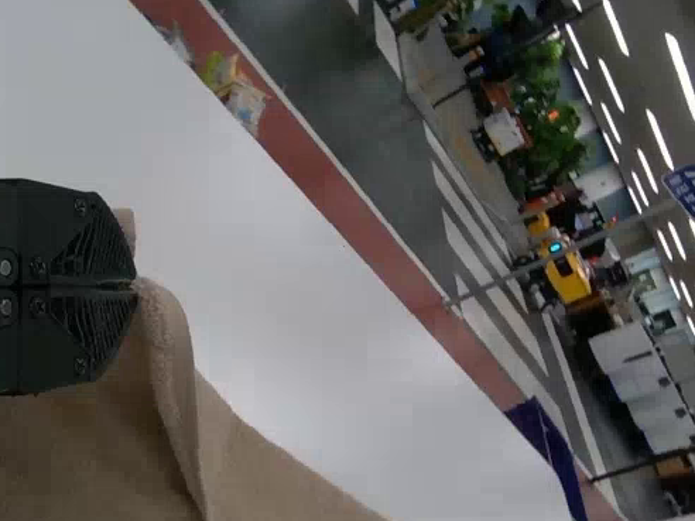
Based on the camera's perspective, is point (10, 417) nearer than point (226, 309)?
Yes

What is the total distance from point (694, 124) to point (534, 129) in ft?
10.38

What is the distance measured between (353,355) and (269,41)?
322.1cm

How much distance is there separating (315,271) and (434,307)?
10.702 feet

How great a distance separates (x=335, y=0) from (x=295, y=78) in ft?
8.54

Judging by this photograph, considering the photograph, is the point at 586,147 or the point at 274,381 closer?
the point at 274,381

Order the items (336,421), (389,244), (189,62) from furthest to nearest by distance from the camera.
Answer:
(389,244) → (189,62) → (336,421)

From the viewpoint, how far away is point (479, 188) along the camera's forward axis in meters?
7.80

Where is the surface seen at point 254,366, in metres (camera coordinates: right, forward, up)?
(-0.072, 0.427, -0.083)

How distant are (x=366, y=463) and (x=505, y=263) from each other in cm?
677.2

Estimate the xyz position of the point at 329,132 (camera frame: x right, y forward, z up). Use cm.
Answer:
(-11.6, 359.2, 82.1)

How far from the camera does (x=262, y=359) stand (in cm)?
43.7

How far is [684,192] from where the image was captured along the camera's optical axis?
10.778 ft

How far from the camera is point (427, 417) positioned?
2.152ft

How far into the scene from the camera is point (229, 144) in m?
0.55

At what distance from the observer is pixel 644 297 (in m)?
8.95

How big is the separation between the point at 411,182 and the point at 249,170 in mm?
4355

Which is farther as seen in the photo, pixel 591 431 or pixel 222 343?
pixel 591 431

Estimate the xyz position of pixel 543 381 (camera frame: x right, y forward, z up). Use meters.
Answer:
(1.997, 5.710, -1.247)

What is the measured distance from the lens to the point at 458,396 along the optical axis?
77.5 centimetres

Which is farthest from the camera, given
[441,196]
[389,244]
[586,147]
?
[586,147]

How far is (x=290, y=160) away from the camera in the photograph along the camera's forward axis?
2.83m

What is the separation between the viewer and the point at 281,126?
2.93 metres
